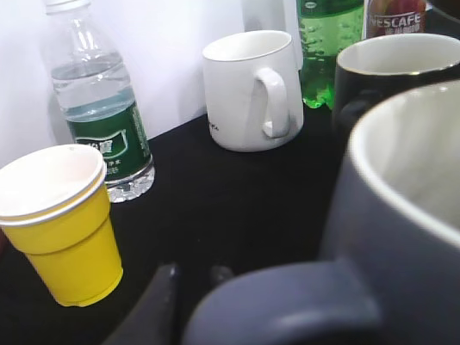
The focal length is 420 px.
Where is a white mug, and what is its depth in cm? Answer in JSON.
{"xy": [251, 91], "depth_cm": 36.0}
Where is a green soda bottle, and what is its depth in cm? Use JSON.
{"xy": [328, 35], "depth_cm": 40.2}
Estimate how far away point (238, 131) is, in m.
0.382
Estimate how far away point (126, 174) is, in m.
0.348
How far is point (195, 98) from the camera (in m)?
0.468
